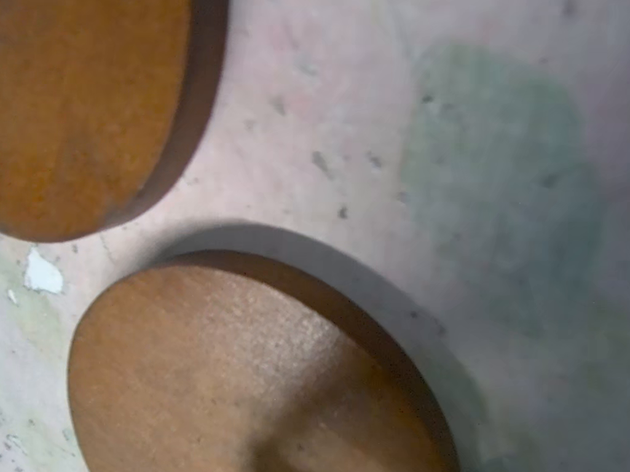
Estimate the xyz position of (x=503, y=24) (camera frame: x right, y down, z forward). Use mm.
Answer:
(29, -30, 65)

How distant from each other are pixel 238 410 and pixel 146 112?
61 millimetres

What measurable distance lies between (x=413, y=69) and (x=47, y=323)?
0.128 metres

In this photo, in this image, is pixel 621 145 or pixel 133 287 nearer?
pixel 621 145

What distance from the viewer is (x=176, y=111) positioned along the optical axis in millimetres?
82

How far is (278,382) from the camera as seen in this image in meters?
0.085

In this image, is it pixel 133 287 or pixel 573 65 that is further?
pixel 133 287

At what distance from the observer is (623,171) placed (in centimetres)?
6.3

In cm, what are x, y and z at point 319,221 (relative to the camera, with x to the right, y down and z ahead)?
(0.1, -0.2, 8.6)

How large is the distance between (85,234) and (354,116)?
68mm

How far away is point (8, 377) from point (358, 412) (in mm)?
137

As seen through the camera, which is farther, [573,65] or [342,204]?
[342,204]

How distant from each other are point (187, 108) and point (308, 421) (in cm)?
6.4

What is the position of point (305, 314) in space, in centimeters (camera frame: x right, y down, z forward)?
(-0.1, 1.5, 8.0)

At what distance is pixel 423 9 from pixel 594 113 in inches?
1.21

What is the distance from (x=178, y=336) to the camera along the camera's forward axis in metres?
0.094

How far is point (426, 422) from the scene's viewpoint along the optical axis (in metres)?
0.077

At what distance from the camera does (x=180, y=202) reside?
0.100m

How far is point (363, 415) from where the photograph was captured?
0.079m

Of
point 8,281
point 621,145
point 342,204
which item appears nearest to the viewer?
point 621,145

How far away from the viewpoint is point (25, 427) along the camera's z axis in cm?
15.6

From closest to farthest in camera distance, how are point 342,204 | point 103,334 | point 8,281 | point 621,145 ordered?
point 621,145, point 342,204, point 103,334, point 8,281

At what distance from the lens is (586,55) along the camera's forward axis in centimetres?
6.1
